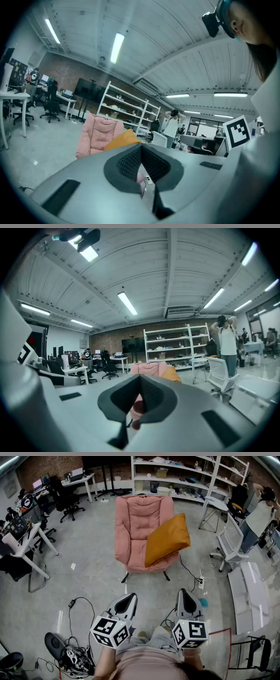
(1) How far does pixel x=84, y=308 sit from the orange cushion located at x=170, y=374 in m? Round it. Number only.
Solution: 3.5
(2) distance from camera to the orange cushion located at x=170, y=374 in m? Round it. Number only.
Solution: 0.6
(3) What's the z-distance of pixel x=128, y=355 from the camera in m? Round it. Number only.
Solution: 3.6
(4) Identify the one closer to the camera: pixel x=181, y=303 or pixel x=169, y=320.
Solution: pixel x=181, y=303
